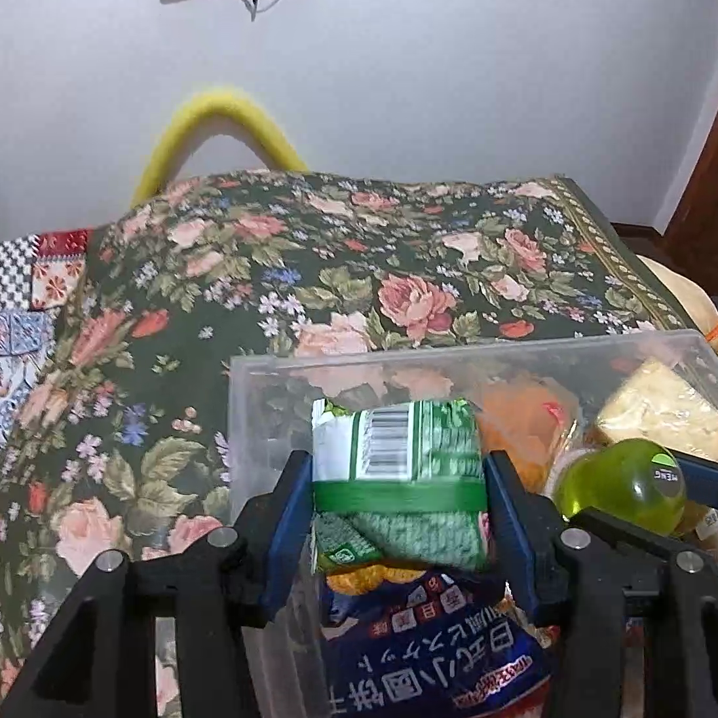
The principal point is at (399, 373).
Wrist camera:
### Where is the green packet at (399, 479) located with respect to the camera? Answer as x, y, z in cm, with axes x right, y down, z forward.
(-0.1, 3.0, 9.6)

